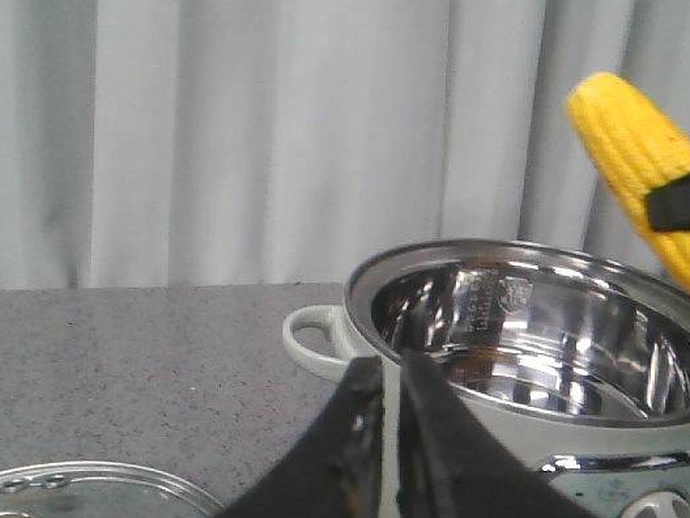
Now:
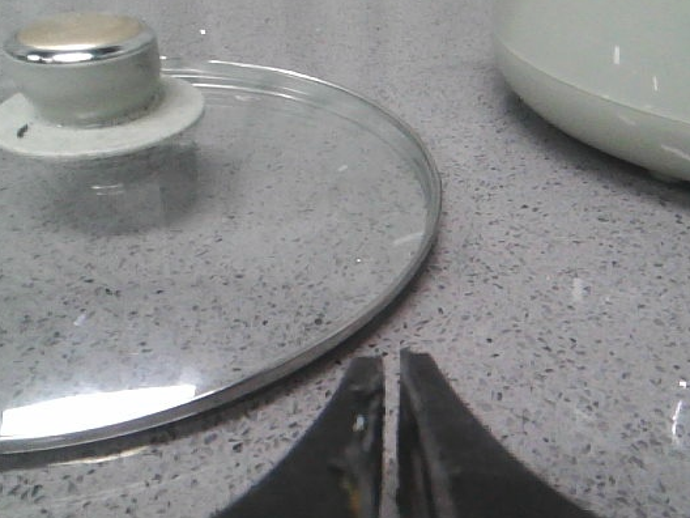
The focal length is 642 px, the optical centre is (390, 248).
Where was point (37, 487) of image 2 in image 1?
out of view
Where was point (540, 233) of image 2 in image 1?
out of view
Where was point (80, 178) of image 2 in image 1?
out of view
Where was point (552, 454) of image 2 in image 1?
out of view
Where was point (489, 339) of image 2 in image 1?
out of view
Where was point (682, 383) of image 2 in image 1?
out of view
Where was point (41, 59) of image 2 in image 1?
out of view
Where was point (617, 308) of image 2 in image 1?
out of view
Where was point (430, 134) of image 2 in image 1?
out of view
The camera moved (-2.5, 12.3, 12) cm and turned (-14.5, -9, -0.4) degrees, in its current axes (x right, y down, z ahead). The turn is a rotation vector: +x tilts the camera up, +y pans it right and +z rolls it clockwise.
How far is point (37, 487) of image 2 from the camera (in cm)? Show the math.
Match in image 1: out of view, so can't triangulate
Depth: about 14.8 cm
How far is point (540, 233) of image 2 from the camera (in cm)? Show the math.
Match in image 1: out of view, so can't triangulate
Depth: about 24.2 cm
